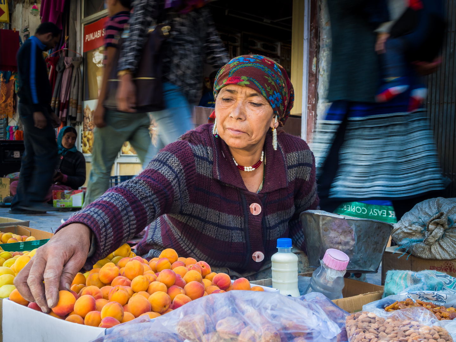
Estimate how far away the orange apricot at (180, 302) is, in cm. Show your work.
Endpoints: (172, 307), (190, 298)
True size ≈ 5.3 cm
Size in pixels = √((190 − 172)² + (307 − 298)²) = 20 px
Focal length ≈ 390 px
Depth = focal length × true size ÷ size in pixels = 390 × 5.3 ÷ 20 = 103.3 cm
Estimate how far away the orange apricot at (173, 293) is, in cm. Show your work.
Endpoints: (169, 296), (182, 288)
True size ≈ 4.2 cm
Size in pixels = √((182 − 169)² + (296 − 288)²) = 15 px
Depth = focal length × true size ÷ size in pixels = 390 × 4.2 ÷ 15 = 109.2 cm
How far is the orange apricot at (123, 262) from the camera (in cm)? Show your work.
Endpoints: (128, 257), (119, 268)
True size ≈ 4.2 cm
Size in pixels = √((128 − 119)² + (268 − 257)²) = 14 px
Depth = focal length × true size ÷ size in pixels = 390 × 4.2 ÷ 14 = 117.0 cm
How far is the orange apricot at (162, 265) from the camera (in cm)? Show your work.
Endpoints: (155, 265), (171, 265)
True size ≈ 4.7 cm
Size in pixels = 171 − 155 = 16 px
Depth = focal length × true size ÷ size in pixels = 390 × 4.7 ÷ 16 = 114.6 cm
